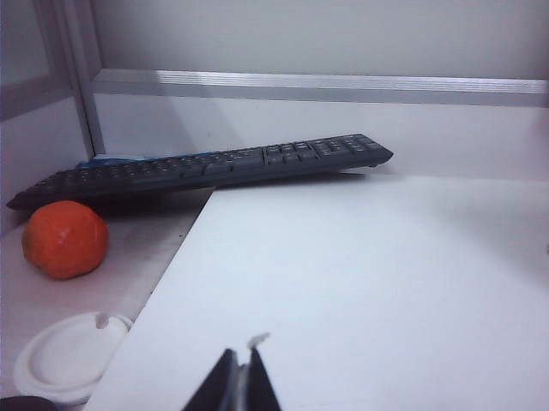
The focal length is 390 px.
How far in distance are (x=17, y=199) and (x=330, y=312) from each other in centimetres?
36.3

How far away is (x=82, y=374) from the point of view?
253 millimetres

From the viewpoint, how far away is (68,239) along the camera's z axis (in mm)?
337

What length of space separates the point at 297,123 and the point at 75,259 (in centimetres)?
33.9

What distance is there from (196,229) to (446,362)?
238mm

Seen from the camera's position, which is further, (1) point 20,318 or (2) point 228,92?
(2) point 228,92

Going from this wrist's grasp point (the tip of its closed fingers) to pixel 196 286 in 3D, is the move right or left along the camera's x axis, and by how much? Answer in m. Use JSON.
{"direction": "left", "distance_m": 0.056}

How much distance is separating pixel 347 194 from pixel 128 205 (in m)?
0.273

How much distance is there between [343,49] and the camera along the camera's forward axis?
1.774 ft

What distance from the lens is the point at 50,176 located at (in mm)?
485

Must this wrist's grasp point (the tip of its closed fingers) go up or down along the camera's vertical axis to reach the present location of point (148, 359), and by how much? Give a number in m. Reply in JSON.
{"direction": "down", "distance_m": 0.054}

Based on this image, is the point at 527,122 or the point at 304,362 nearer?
the point at 304,362

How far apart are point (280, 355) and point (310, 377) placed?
23 millimetres

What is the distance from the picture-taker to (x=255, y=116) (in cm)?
55.9

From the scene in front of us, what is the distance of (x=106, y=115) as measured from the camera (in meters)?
0.577

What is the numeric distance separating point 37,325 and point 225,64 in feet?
1.350

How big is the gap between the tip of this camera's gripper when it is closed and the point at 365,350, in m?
0.168

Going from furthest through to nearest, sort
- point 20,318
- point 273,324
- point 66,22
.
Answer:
point 66,22, point 20,318, point 273,324

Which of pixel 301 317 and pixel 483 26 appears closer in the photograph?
pixel 301 317

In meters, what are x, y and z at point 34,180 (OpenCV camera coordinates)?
(-0.300, -0.032, 0.475)

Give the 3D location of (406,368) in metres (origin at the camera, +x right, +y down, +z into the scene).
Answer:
(0.073, 0.096, 0.231)

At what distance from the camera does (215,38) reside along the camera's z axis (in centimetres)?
55.0

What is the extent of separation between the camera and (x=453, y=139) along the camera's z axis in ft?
1.798

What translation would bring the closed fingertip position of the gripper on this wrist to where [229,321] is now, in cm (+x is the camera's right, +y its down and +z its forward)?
(-2.6, 4.0, 16.8)

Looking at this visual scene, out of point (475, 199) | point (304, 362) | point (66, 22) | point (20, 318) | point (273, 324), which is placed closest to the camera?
point (304, 362)

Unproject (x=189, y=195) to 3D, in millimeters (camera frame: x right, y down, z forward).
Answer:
(-124, -15, 521)

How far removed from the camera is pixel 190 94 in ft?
1.812
